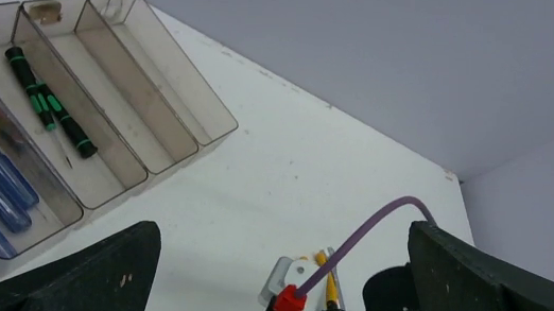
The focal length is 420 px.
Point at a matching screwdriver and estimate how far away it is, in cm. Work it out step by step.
Position in the image: (47, 105)
Endpoints: (5, 52), (86, 157)
Span in pixels = sqrt((86 - 5)^2 + (157 - 52)^2) = 133 px
Actual span: about 14.2 cm
Distance = focal length * actual span / span in pixels = 420 * 14.2 / 133 = 44.8 cm
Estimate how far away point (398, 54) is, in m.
0.73
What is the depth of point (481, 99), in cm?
82.5
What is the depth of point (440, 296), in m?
0.12
